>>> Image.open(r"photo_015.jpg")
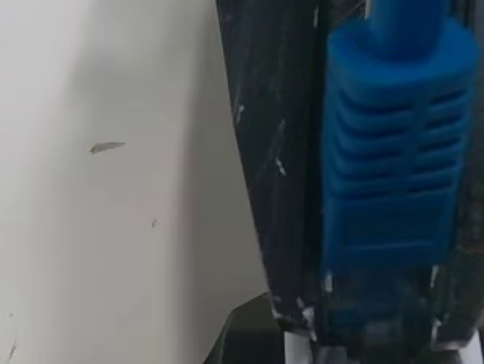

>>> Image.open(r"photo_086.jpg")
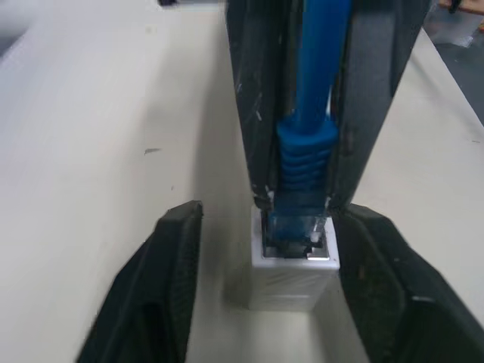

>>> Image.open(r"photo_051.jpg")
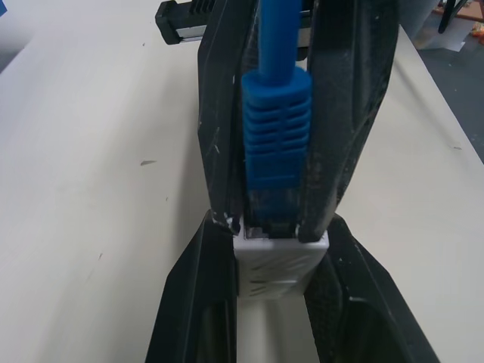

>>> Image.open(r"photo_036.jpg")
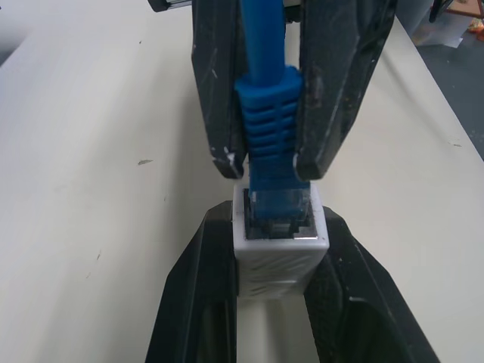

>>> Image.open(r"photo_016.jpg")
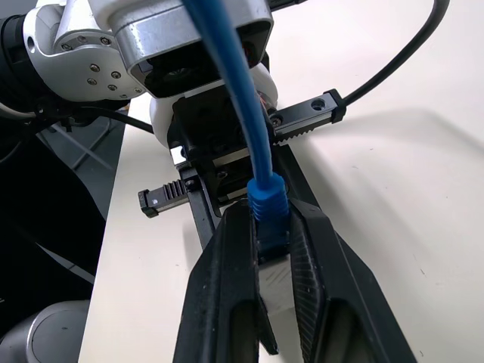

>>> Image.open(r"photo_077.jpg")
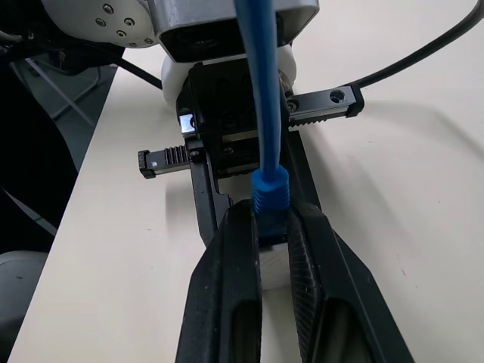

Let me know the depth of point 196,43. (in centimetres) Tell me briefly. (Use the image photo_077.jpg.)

Maybe 9.3 centimeters.

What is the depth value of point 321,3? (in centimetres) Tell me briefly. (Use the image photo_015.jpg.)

Approximately 6.2 centimeters.

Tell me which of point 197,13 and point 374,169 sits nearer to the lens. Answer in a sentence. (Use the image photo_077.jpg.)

I'd say point 197,13.

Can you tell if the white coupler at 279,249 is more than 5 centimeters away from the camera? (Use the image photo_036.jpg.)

Yes.

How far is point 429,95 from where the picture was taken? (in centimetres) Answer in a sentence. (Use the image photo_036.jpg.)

It's roughly 18.2 centimeters from the lens.

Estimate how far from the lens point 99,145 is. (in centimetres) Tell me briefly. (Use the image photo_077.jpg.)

About 24.9 centimeters.

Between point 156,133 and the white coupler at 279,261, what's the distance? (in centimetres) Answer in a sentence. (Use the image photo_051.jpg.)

The distance is about 11.3 centimeters.

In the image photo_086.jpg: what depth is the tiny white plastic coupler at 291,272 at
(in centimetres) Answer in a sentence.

The camera is 8.2 centimeters from the tiny white plastic coupler at 291,272.

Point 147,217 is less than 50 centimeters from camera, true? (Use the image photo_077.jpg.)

Yes.

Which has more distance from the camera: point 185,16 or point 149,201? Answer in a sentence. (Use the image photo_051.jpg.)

Point 149,201, it's more distant.

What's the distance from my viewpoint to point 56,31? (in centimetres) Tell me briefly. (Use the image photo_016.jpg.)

Looks like 17.4 centimeters.

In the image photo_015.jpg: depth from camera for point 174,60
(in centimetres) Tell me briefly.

Roughly 16.3 centimeters from the viewpoint.

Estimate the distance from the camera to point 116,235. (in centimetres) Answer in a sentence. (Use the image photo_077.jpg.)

It's about 19.1 centimeters away.

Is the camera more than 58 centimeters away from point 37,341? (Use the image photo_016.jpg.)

No.

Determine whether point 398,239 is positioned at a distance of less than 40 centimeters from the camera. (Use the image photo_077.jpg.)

Yes.

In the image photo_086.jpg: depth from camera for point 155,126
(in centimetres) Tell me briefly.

14.7 centimeters, roughly.

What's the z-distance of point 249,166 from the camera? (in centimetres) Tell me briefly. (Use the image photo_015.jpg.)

Around 6.1 centimeters.

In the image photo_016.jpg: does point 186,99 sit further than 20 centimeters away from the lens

No.

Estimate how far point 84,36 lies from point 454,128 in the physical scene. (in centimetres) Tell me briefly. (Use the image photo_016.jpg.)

Close to 22.6 centimeters.

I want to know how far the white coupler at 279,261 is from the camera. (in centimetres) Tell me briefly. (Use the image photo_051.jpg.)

6.8 centimeters or so.

